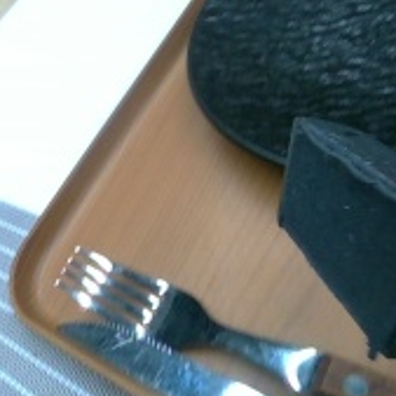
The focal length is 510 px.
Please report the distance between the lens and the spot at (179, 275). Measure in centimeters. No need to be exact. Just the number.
21
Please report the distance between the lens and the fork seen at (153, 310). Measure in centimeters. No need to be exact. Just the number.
20
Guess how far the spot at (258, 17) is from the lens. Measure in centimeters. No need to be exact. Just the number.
26
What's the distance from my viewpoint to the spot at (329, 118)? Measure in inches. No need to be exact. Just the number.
8
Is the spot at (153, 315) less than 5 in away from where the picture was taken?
No
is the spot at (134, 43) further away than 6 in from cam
Yes
